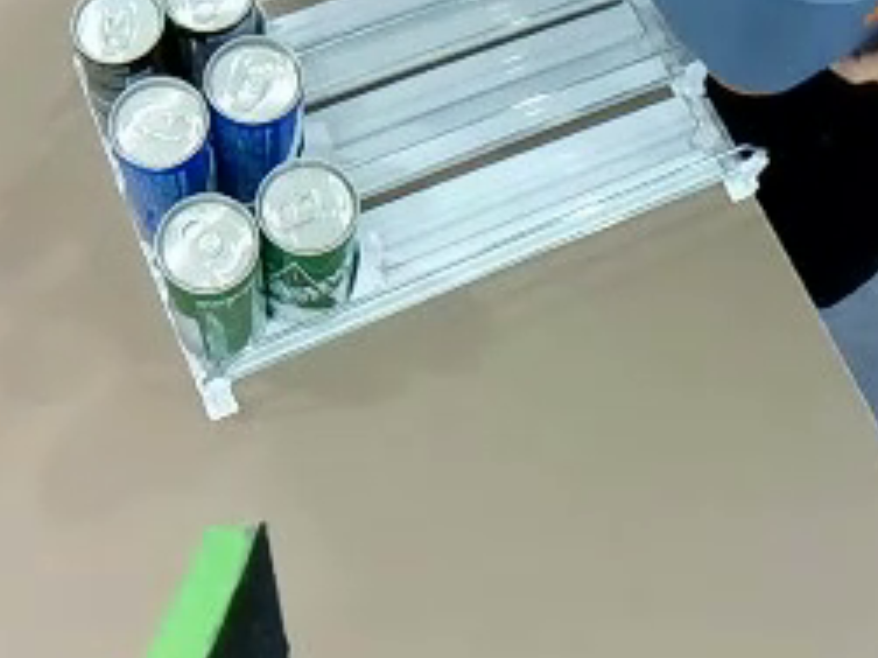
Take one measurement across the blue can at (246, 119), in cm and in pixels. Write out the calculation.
Actual size ≈ 4.5 cm
Endpoints: (216, 124), (303, 112)
Size in the image = √((303 − 216)² + (124 − 112)²) = 88 px
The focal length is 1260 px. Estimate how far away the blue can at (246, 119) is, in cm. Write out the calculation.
Depth = focal length × actual size ÷ size in the image = 1260 × 4.5 ÷ 88 = 64.4 cm
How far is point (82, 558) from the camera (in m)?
0.660
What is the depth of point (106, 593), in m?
0.656
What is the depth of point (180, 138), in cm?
61.4
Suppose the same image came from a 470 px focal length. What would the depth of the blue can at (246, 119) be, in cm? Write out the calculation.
Depth = focal length × actual size ÷ size in the image = 470 × 4.5 ÷ 88 = 24.0 cm
